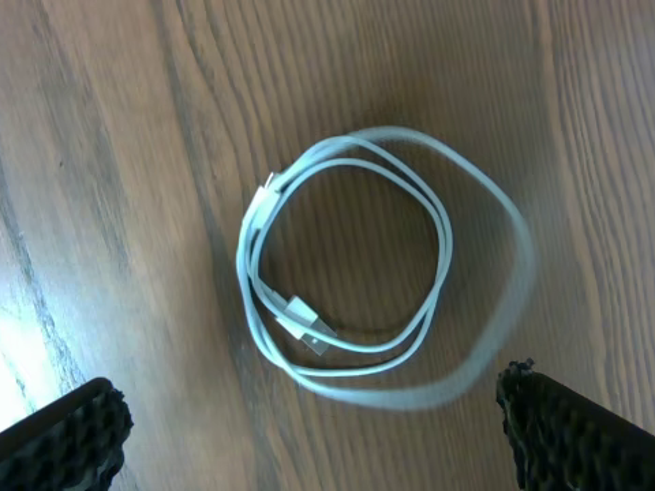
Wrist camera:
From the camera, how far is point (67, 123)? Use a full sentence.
Point (67, 123) lies at roughly 0.166 meters from the camera.
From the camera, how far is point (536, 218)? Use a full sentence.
Point (536, 218) lies at roughly 0.240 meters from the camera.
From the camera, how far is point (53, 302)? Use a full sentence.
Point (53, 302) lies at roughly 0.164 meters from the camera.
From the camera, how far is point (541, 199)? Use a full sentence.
Point (541, 199) lies at roughly 0.241 meters from the camera.
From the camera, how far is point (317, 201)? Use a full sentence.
Point (317, 201) lies at roughly 0.199 meters from the camera.
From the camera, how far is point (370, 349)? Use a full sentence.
Point (370, 349) lies at roughly 0.204 meters from the camera.
